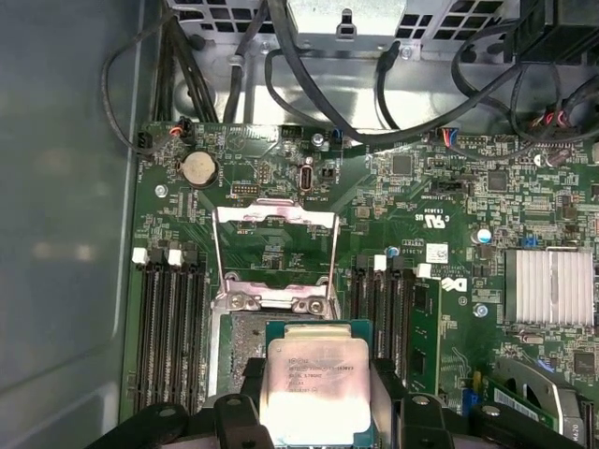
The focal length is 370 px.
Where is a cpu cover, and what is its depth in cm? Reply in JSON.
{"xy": [273, 257], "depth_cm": 22.3}
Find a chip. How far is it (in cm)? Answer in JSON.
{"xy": [313, 383], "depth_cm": 15.4}
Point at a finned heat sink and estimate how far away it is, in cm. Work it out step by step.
Location: (548, 284)
Endpoints: (549, 250), (549, 324)
Size in pixels = 324 − 250 = 74 px
Actual size ≈ 4.1 cm
Distance = focal length × actual size ÷ size in pixels = 370 × 4.1 ÷ 74 = 20.5 cm
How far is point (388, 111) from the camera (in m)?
0.234
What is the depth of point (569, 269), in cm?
20.8
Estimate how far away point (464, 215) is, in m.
0.223
